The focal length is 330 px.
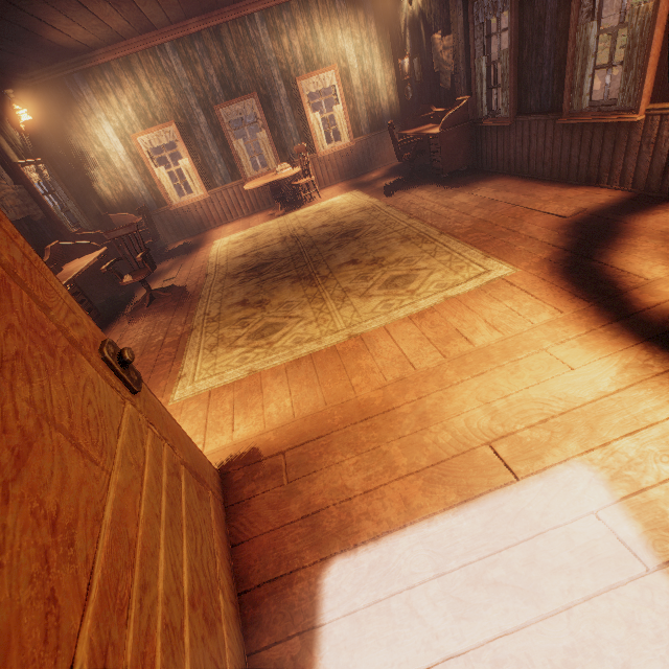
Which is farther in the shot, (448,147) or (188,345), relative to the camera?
(448,147)

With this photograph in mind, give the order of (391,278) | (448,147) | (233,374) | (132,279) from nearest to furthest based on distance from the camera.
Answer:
1. (233,374)
2. (391,278)
3. (132,279)
4. (448,147)

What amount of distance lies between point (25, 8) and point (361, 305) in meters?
6.19

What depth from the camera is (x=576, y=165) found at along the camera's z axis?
14.6 ft

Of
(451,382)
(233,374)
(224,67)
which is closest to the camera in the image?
(451,382)

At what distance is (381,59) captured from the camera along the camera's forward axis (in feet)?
26.3

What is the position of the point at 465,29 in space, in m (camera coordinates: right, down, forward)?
(2.15, -5.00, 5.49)

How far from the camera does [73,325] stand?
139 cm

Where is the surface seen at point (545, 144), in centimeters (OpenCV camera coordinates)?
(301, -271, 479)

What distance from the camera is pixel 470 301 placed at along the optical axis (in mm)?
3064

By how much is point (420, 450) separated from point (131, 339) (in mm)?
4218

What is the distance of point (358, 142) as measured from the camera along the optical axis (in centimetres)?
879

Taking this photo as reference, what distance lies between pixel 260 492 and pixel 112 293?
18.4 feet

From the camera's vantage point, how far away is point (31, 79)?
22.4 ft

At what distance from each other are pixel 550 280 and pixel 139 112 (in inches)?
354

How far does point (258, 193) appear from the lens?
887 cm

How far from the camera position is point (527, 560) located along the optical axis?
1.44 meters

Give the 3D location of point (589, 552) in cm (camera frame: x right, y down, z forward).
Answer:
(107, 92, 141)

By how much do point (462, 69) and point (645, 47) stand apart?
3331 mm

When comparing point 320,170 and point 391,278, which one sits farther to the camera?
point 320,170

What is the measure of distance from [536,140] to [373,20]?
5526 millimetres

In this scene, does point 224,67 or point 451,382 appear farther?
point 224,67

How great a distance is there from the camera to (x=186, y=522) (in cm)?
151
